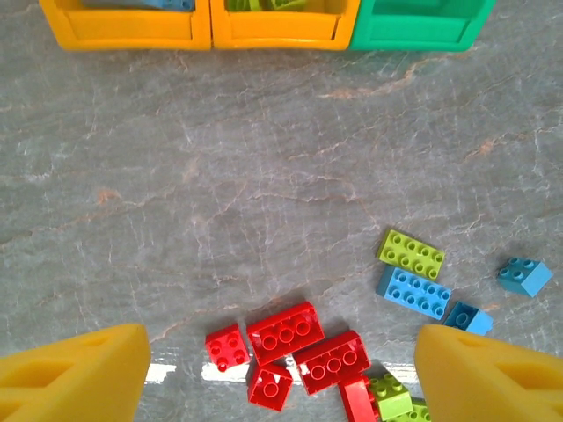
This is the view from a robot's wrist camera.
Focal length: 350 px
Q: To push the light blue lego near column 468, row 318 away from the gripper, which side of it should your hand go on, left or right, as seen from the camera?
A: Left.
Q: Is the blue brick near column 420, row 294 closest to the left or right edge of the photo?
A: Right.
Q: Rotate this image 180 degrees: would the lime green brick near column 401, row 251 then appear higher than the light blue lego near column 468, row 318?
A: No.
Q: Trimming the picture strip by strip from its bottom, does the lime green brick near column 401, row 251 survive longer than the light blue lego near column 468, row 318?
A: Yes.
